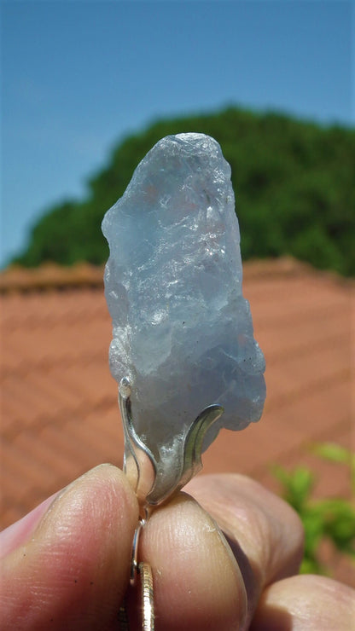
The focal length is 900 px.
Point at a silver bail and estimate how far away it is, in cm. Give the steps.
Pixel: (146, 460)
Endpoints: (144, 506), (206, 408)
Size in pixels = sqrt((206 - 144)**2 + (506 - 408)**2) = 116 px
True size ~ 1.7 cm
Distance = focal length * true size / size in pixels = 900 * 1.7 / 116 = 13.2 cm
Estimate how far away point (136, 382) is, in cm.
13.1
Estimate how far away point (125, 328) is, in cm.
13.3
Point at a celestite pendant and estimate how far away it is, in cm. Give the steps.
Pixel: (179, 315)
Endpoints: (174, 491), (179, 136)
Size in pixels = sqrt((179 - 174)**2 + (491 - 136)**2) = 355 px
True size ~ 5.1 cm
Distance = focal length * true size / size in pixels = 900 * 5.1 / 355 = 12.9 cm
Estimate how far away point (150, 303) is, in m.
0.13
